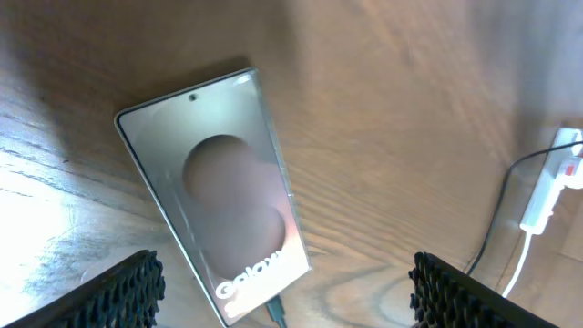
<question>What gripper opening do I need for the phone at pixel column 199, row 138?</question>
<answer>7.8cm</answer>
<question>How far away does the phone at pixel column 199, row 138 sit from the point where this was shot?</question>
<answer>16.0cm</answer>
